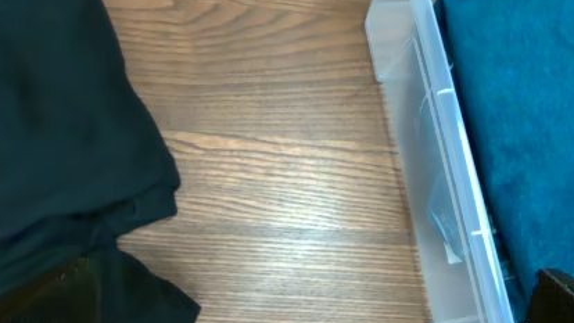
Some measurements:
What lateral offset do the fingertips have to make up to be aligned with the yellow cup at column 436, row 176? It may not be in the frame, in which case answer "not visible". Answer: not visible
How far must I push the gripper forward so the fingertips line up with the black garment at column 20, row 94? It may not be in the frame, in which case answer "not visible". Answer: About 20.7 centimetres.
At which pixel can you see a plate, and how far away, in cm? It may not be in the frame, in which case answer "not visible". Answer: not visible
